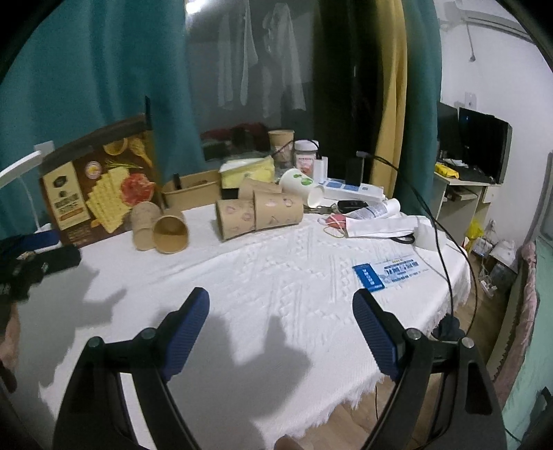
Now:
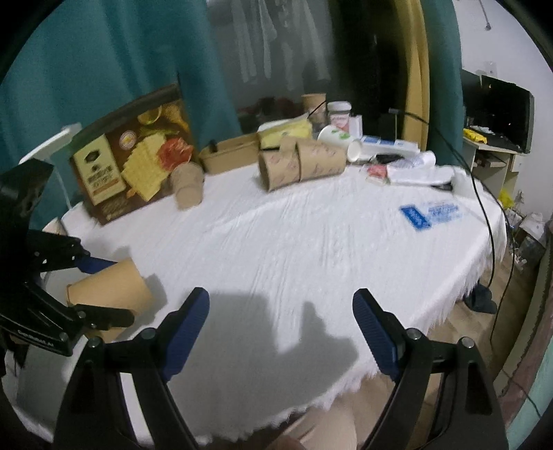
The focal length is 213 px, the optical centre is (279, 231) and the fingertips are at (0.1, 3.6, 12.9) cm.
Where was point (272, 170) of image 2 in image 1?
[226, 221]
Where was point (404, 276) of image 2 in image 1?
[347, 345]
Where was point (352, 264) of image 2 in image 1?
[296, 330]
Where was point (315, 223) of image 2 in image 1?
[265, 281]
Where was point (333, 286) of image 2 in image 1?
[274, 352]
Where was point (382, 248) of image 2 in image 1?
[328, 313]
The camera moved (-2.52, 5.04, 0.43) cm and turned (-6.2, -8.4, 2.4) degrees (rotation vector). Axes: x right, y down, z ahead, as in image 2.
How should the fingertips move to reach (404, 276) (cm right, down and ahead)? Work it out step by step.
Match in image 1: (347, 345)
Lens distortion: too large to triangulate
Depth ≈ 19.6 cm
Right of the camera ≈ 13.4 cm
Down from the camera ≈ 4.8 cm
From the fingertips = (right, down, depth) - fingertips = (13.4, 4.8, 19.6) - (0.1, 3.6, 12.9) = (13.3, 1.2, 6.7) cm
Is that point where the fingertips would close? no
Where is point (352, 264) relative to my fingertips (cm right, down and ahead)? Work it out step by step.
Match in image 1: (296, 330)
Lens distortion: too large to triangulate
Depth ≈ 22.4 cm
Right of the camera ≈ 8.1 cm
Down from the camera ≈ 3.7 cm
From the fingertips = (right, down, depth) - fingertips = (8.1, 3.7, 22.4) - (0.1, 3.6, 12.9) = (8.0, 0.1, 9.5) cm
Is that point where the fingertips would close? no
